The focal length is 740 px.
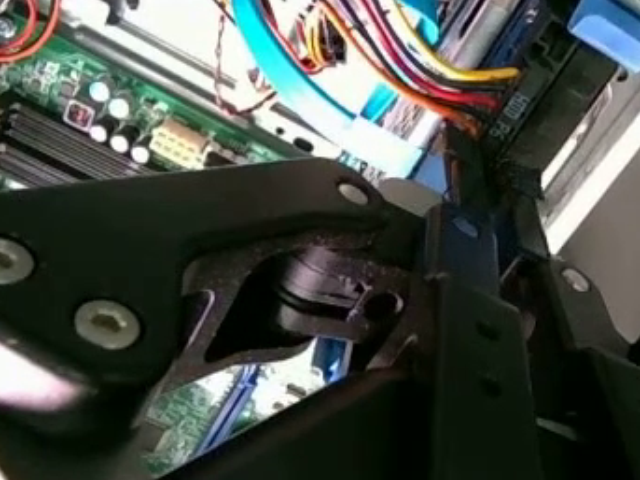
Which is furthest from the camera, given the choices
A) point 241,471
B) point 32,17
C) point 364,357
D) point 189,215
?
point 32,17

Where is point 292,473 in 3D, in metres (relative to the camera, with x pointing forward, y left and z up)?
(0.072, 0.003, -0.022)

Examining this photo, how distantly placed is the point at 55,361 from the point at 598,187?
128mm

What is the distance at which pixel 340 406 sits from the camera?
0.082m

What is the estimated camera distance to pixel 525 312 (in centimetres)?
12.2

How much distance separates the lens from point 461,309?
9.4cm

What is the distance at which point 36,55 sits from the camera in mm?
318

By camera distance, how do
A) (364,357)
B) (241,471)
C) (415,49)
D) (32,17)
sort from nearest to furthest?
(241,471) → (364,357) → (415,49) → (32,17)

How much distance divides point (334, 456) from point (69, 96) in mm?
281

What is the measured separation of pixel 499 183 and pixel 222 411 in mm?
286

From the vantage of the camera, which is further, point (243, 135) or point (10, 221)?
point (243, 135)

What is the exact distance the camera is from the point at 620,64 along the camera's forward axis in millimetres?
146

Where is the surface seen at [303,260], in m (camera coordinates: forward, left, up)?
(0.107, 0.002, -0.003)

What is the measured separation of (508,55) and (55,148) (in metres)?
0.236

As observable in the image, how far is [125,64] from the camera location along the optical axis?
0.321 metres

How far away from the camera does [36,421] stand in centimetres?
7.2

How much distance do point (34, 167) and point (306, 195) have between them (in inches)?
10.38

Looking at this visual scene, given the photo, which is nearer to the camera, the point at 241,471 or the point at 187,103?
the point at 241,471

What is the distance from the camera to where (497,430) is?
7.6cm

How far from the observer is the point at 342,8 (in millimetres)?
142

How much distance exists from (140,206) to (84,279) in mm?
15

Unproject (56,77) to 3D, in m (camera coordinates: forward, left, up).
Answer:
(0.322, 0.108, 0.068)

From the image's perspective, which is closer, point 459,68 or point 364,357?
point 364,357
